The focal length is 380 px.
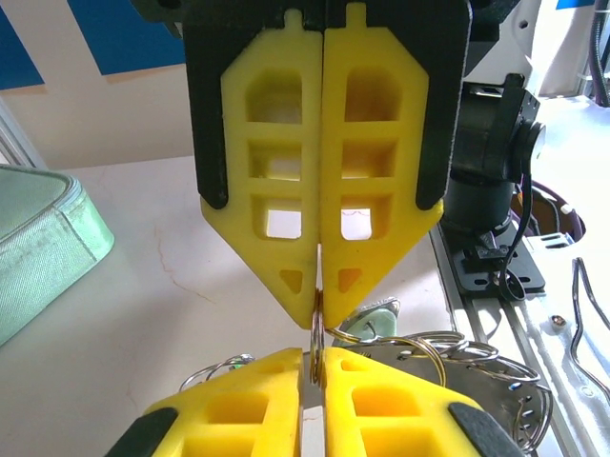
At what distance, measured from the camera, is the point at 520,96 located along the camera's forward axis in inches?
10.61

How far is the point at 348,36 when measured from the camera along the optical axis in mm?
67

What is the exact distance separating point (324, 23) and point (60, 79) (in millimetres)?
760

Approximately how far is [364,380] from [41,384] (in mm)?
357

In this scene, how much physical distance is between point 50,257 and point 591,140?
0.656m

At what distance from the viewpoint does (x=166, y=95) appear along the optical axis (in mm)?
654

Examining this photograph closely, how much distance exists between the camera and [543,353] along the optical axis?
27.3 cm

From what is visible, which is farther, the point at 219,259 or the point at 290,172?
the point at 219,259

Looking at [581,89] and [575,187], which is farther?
[581,89]

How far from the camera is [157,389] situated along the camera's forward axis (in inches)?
11.74

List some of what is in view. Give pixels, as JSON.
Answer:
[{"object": "thin silvery keyring", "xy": [315, 333]}, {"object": "green tag", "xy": [377, 322]}]

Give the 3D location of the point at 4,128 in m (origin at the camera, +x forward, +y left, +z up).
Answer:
(0.696, 0.565, 0.188)

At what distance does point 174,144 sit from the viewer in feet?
2.334

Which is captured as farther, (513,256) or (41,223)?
(41,223)

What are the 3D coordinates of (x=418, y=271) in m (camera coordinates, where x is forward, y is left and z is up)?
(0.354, -0.107, -0.041)

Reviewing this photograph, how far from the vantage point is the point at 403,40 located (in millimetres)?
67

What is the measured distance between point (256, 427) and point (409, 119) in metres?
0.061

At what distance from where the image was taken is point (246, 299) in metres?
0.360
